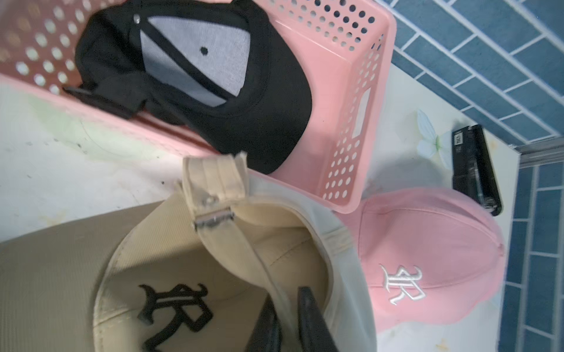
Camera's-eye view: which sideways move, right or left, would carry the gripper clear of the black stapler near 474,182?
left

In a depth map where nearer surfaces are rendered brighter, which of the black stapler near 474,182 or the pink baseball cap near 427,237 would appear brighter?
the pink baseball cap

Suppose the image is cut in two down the middle and only the left piece is saved. Is the pink baseball cap near 427,237 in the saved piece?
no

If two balls were rolled at equal speed straight from the camera, one to the pink baseball cap near 427,237 and one to the black stapler near 474,182, which object would be hit first, the pink baseball cap near 427,237 or the black stapler near 474,182?
the pink baseball cap

